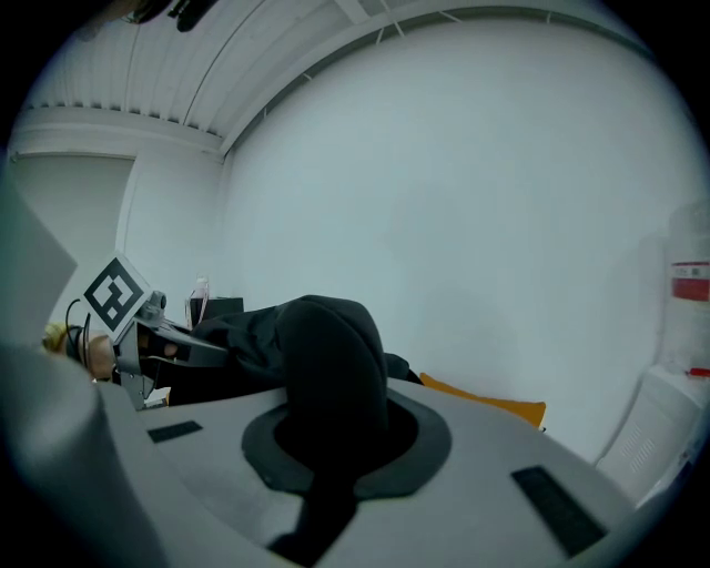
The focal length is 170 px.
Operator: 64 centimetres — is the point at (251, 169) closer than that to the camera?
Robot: no
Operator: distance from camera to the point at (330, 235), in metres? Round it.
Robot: 0.66 metres
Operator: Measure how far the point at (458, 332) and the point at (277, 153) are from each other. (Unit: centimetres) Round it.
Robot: 135 centimetres
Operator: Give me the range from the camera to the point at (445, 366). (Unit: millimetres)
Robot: 452 millimetres
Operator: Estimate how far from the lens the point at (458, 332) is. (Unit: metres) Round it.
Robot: 0.43 metres
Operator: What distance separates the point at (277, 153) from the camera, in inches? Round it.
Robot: 34 inches
